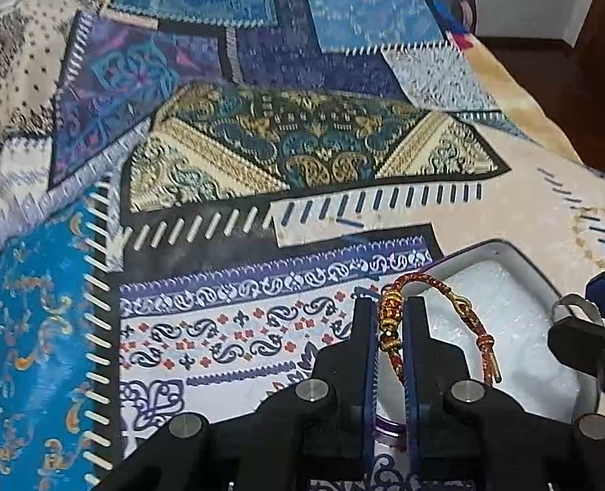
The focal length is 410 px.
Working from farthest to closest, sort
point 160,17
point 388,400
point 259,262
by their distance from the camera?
point 160,17, point 259,262, point 388,400

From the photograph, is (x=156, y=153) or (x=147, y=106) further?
(x=147, y=106)

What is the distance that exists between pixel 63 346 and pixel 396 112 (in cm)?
26.1

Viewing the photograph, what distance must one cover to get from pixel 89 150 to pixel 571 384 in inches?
14.46

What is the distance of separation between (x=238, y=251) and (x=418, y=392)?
14.2cm

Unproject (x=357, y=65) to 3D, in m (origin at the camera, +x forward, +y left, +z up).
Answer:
(0.499, -0.065, 0.235)

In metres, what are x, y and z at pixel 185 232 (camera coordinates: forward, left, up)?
(0.212, 0.062, 0.006)

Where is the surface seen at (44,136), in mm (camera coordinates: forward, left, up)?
(338, 260, 95)

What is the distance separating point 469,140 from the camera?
0.268 meters

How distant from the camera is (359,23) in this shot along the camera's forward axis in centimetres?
52.7

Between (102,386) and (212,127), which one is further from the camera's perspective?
(212,127)

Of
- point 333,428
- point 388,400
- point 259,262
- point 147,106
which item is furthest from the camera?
point 147,106

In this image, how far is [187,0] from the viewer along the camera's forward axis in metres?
0.529

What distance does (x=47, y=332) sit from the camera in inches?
6.81

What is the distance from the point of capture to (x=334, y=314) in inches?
7.62

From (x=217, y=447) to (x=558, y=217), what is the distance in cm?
22.9

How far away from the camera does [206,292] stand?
0.198 meters

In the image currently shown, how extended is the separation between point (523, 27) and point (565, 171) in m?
1.821

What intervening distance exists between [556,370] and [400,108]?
0.725ft

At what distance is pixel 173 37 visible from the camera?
463 millimetres

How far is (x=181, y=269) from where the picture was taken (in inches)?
7.98

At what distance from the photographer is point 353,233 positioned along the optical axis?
0.215 meters

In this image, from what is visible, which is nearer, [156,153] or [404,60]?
[156,153]
